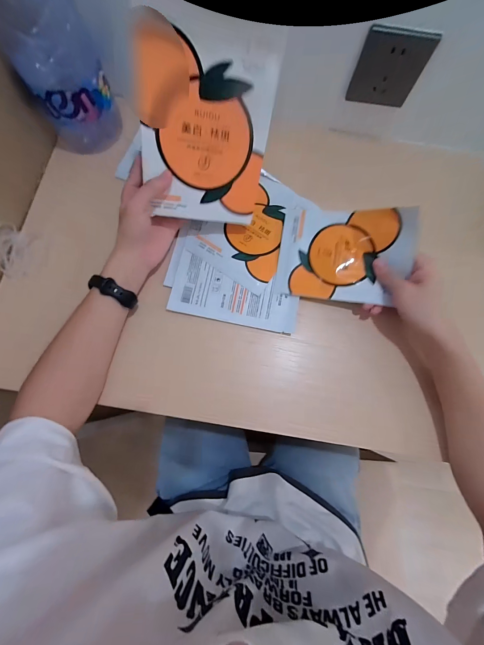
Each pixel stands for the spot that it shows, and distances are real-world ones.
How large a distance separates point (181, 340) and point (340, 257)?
0.895 ft

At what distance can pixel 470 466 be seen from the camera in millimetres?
322

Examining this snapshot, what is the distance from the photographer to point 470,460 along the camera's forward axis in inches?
12.71

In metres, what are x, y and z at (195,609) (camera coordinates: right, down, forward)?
(-0.044, 0.269, 0.256)

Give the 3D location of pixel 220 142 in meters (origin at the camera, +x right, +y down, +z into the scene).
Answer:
(-0.024, -0.207, 0.314)

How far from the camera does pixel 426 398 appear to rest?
0.37 m

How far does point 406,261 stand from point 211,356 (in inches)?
12.59

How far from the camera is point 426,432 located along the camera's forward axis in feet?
1.19

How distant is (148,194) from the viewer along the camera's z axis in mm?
326

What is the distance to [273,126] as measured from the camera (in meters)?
0.44

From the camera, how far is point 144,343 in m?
0.41

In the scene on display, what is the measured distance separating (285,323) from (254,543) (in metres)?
0.30

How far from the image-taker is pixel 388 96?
1.305 feet

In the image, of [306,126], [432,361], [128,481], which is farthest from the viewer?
[128,481]

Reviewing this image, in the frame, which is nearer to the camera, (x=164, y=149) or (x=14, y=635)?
(x=14, y=635)

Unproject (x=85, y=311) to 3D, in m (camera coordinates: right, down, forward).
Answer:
(-0.189, -0.014, 0.330)

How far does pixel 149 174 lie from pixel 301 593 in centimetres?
52.1

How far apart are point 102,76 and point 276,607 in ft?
2.25

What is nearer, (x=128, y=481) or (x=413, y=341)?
(x=413, y=341)

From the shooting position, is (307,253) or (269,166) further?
(269,166)

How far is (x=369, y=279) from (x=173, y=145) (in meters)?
0.29

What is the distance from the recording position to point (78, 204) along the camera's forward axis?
412 mm

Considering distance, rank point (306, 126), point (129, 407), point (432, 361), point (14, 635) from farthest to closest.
point (306, 126) > point (129, 407) > point (432, 361) > point (14, 635)
